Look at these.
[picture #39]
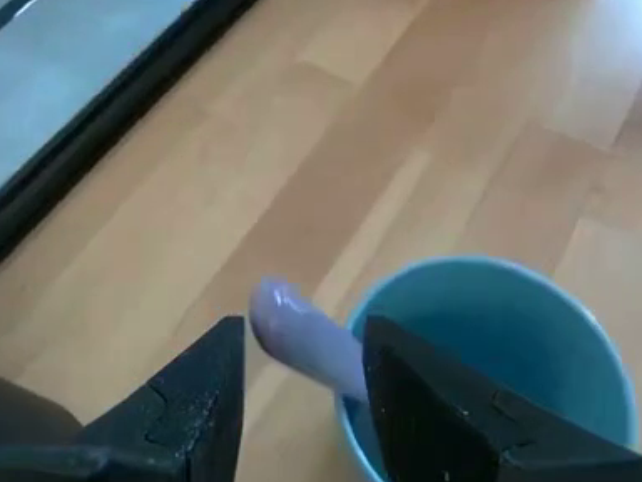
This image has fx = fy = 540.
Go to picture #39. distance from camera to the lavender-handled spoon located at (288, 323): 11.1 cm
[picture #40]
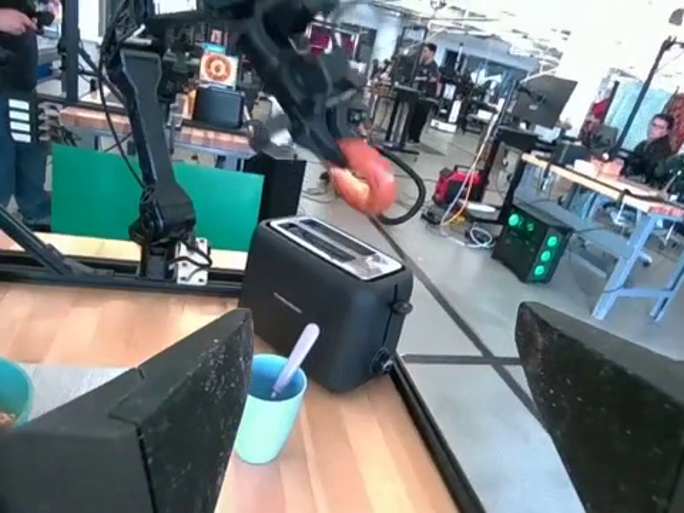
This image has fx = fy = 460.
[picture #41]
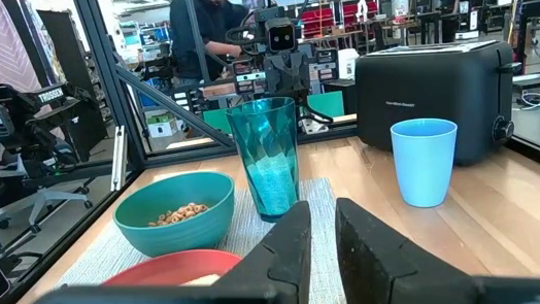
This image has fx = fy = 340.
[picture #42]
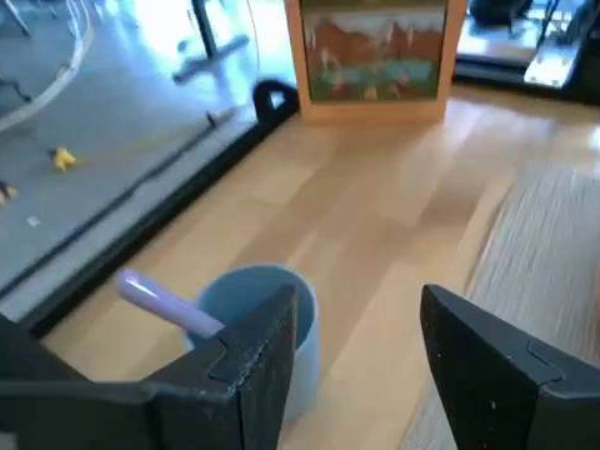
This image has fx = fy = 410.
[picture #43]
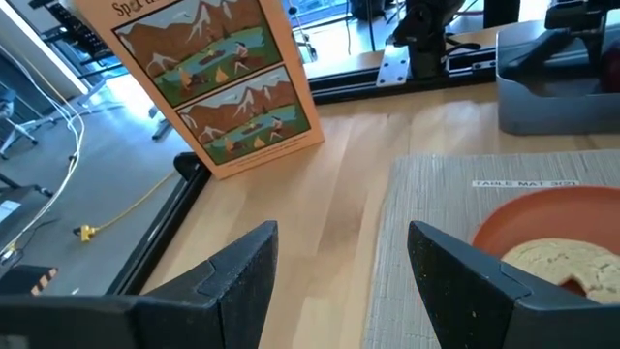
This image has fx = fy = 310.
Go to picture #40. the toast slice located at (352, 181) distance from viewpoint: 58.8 cm
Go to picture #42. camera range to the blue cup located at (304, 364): 23.5 cm
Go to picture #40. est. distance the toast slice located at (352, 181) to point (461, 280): 282.2 cm
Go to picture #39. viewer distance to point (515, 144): 32.2 cm
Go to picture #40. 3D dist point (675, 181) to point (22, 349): 355.8 cm
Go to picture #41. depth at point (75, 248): 50.3 cm
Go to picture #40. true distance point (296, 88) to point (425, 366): 186.8 cm
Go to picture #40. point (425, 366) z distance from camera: 221.2 cm
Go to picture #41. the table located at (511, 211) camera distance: 38.8 cm
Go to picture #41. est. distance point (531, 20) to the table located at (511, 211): 416.1 cm
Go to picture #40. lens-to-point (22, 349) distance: 59.5 cm
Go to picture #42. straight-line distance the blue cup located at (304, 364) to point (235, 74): 280.6 cm
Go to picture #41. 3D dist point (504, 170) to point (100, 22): 80.6 cm
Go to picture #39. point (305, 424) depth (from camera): 23.7 cm
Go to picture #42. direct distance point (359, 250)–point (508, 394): 33.3 cm
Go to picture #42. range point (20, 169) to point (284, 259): 238.3 cm
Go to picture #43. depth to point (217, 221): 46.5 cm
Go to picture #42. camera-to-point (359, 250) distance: 39.5 cm
